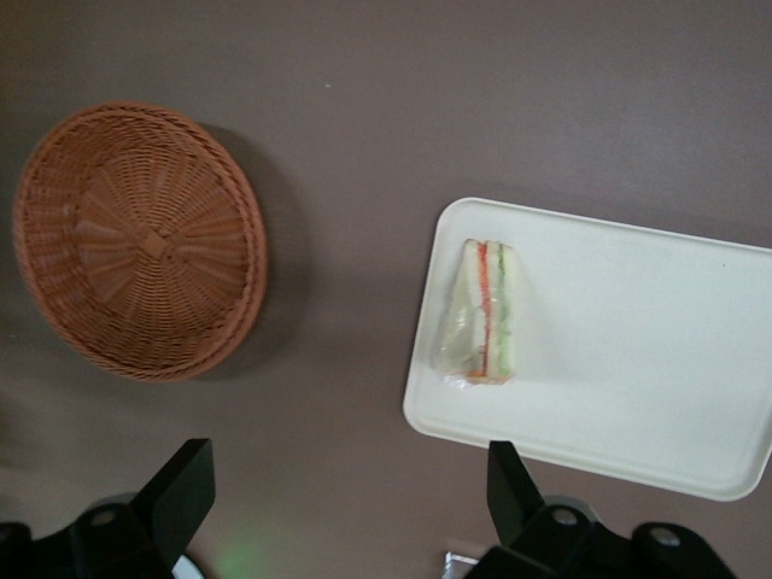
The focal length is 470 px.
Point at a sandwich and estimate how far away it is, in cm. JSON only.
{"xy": [483, 315], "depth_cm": 49.3}
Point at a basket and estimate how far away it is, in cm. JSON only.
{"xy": [139, 240], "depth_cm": 52.9}
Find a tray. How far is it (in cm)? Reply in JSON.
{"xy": [650, 350], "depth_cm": 47.5}
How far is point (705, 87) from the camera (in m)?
0.423
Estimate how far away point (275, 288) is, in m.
0.527
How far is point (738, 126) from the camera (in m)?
0.425
